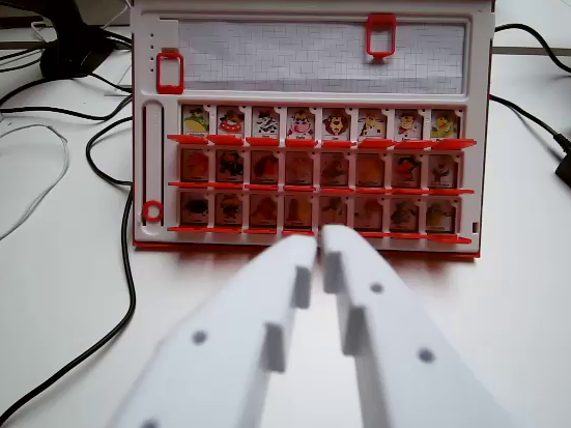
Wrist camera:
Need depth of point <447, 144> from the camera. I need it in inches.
About 11.5 in.
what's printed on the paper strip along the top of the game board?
A fine grid pattern
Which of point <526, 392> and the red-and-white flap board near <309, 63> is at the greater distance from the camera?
The red-and-white flap board near <309, 63>.
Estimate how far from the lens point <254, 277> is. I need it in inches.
About 3.3 in.
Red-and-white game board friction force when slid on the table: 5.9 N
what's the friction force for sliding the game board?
5.9 N
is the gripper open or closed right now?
It looks closed or nearly closed, with the two fingertips almost together.
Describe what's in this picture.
A wrist camera view of a pale gripper pointing at a red-and-white game board with three rows of flip-up picture cards, on a white table with black cables around it.
